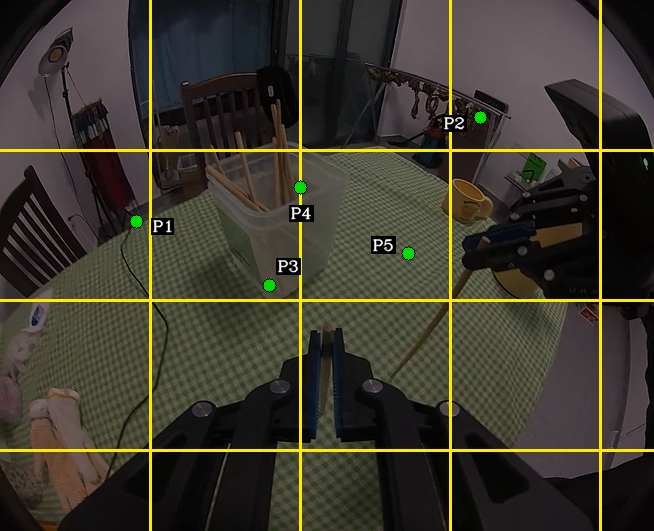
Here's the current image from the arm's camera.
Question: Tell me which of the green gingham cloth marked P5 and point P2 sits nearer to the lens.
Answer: The green gingham cloth marked P5

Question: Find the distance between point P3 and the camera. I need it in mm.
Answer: About 348 millimeters

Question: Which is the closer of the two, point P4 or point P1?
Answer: Point P4

